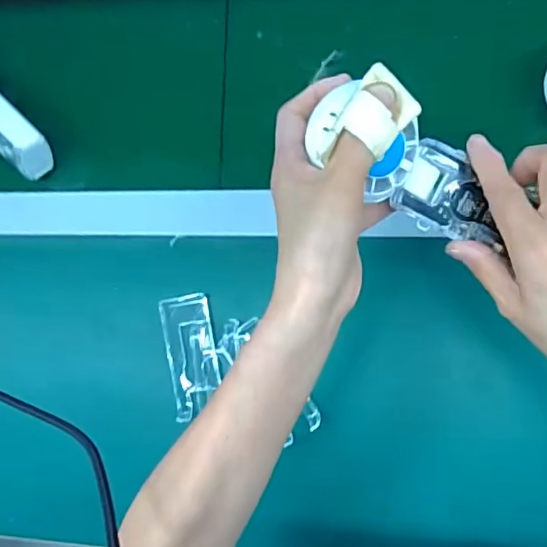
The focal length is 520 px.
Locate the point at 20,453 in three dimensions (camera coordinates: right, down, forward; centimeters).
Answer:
(-31.4, 23.3, 65.4)

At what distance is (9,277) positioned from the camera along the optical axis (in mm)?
549

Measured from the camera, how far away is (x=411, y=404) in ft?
1.452

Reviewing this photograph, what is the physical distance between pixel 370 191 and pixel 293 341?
9.3cm

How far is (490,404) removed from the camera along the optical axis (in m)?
0.421

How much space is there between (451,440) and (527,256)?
22.3 cm

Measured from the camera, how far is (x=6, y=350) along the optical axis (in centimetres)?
55.1

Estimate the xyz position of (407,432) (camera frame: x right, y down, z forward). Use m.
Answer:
(0.122, 0.145, 0.437)

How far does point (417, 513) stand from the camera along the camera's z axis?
1.355 ft

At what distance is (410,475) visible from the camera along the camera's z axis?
0.426 metres

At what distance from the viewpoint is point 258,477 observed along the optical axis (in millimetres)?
298

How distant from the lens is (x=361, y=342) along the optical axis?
45.7 centimetres

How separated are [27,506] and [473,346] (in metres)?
0.608

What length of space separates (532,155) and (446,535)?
12.21 inches

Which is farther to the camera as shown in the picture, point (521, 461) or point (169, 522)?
point (521, 461)

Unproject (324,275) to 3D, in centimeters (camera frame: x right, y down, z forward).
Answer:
(2.8, 0.4, 26.6)

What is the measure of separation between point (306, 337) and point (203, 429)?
0.079 metres

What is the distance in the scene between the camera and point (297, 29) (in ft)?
1.654

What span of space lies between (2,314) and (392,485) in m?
0.421
